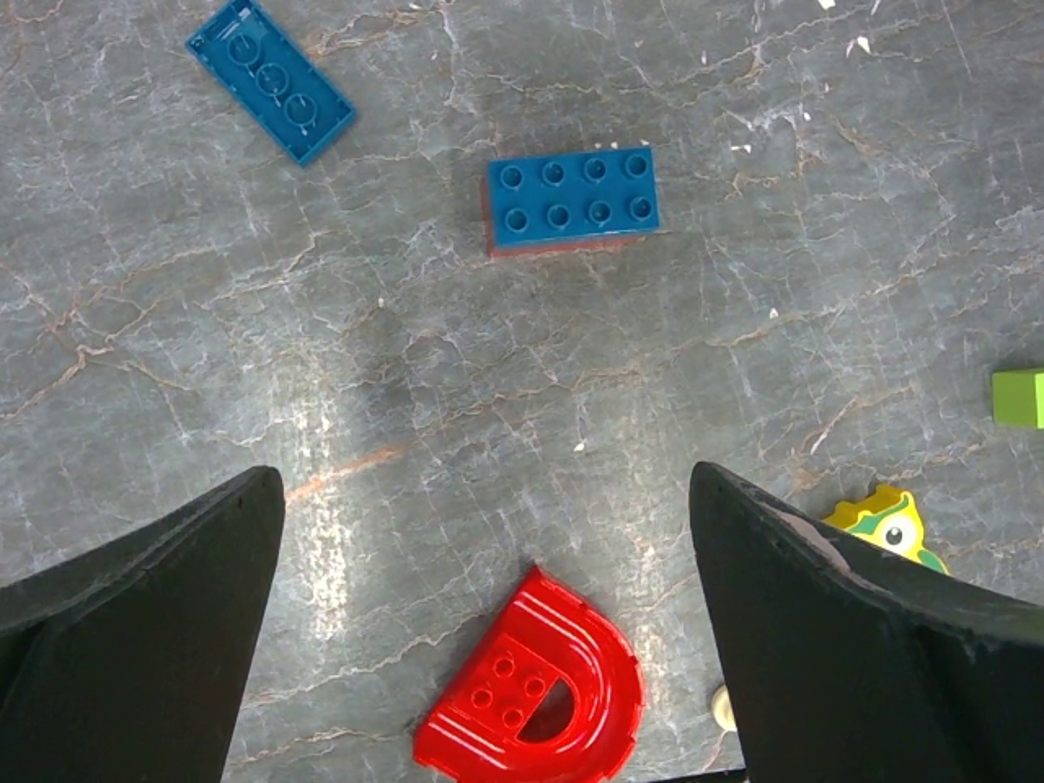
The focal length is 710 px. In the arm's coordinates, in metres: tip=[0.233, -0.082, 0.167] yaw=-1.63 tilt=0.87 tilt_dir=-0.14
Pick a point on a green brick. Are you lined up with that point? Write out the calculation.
Green brick: pixel (1036, 395)
Going straight down, the gripper lands at: (453, 430)
Gap right in the image ≈ 0.256 m
Gap up in the image ≈ 0.013 m
Image right, in the arm's axes = (cos(yaw), sin(yaw)) = (cos(-1.63), sin(-1.63)) = (-0.059, -0.998)
Image up, in the arm's axes = (-sin(yaw), cos(yaw)) = (0.998, -0.059)
Move = gap right × image right + gap up × image up = 0.256 × (-0.059, -0.998) + 0.013 × (0.998, -0.059) = (-0.002, -0.256) m
Target = tip + move = (0.233, -0.082) + (-0.002, -0.256) = (0.231, -0.338) m
Distance to move = √((-0.002)² + (-0.256)²) = 0.256 m
Lined up (within 0.02 m)? 0.256 ≥ 0.02, so no
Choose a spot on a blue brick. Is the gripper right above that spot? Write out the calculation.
Blue brick: pixel (248, 53)
Going straight down, the gripper lands at: (453, 430)
Gap right in the image ≈ -0.081 m
Gap up in the image ≈ 0.152 m
Image right, in the arm's axes = (cos(yaw), sin(yaw)) = (cos(-1.63), sin(-1.63)) = (-0.059, -0.998)
Image up, in the arm's axes = (-sin(yaw), cos(yaw)) = (0.998, -0.059)
Move = gap right × image right + gap up × image up = -0.081 × (-0.059, -0.998) + 0.152 × (0.998, -0.059) = (0.156, 0.072) m
Target = tip + move = (0.233, -0.082) + (0.156, 0.072) = (0.389, -0.010) m
Distance to move = √(0.156² + 0.072²) = 0.172 m
Lined up (within 0.02 m)? 0.172 ≥ 0.02, so no
